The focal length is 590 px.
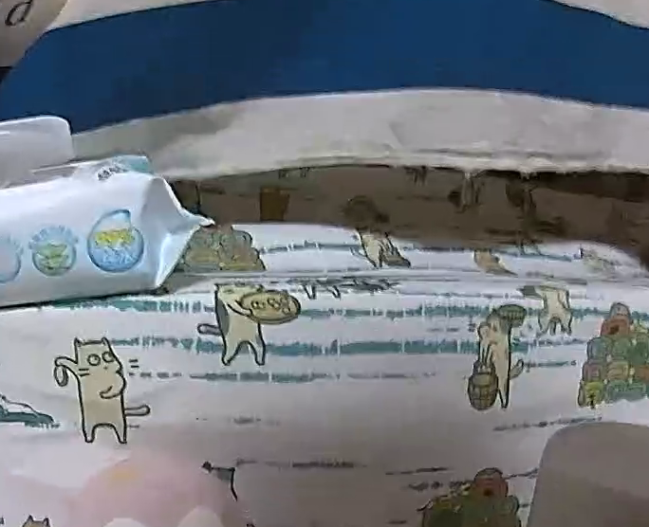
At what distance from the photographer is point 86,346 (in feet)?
0.77

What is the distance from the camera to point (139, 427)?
0.25 meters

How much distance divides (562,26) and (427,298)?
0.20 meters

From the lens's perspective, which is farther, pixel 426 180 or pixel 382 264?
pixel 426 180

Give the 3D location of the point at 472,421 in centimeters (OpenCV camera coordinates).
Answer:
(8.0, 8.1, 29.3)

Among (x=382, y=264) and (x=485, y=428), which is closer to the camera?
(x=485, y=428)

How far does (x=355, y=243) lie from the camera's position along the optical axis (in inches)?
14.56

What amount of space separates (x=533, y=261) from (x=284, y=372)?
221 mm

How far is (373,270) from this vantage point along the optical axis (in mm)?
344

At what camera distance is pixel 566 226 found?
0.49 meters

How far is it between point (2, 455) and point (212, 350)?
112mm

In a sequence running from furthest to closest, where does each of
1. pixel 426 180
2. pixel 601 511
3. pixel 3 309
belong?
pixel 426 180
pixel 3 309
pixel 601 511

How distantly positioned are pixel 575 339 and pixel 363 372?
13.1 centimetres

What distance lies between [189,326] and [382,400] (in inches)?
3.94

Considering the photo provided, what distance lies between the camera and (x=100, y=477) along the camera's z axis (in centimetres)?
21.9

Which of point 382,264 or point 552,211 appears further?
point 552,211

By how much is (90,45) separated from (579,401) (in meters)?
0.34

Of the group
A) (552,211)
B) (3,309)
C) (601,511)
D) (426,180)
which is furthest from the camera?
(552,211)

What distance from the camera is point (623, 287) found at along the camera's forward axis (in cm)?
33.7

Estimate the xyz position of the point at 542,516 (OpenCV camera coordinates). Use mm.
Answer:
(78, 83, 178)

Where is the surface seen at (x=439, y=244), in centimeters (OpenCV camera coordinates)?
(7.8, -1.5, 39.1)

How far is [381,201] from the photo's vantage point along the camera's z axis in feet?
1.43

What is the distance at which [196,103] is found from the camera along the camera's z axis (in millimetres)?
320
